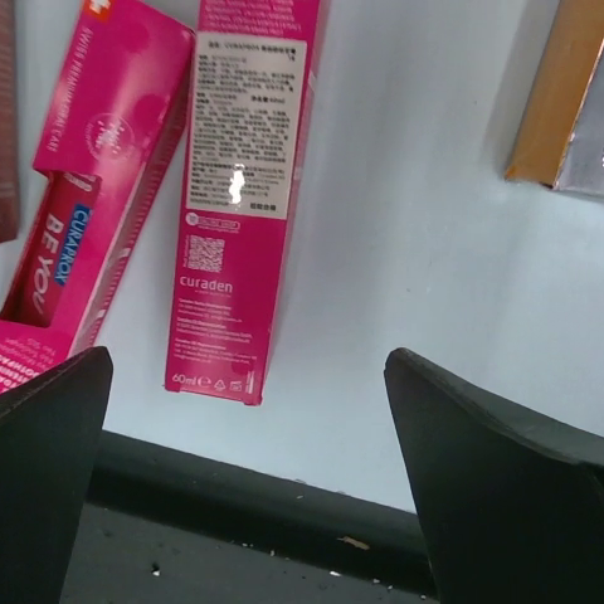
What's the depth of the straight pink carton near <243, 189> in this frame? I need it in m.
0.163 m.
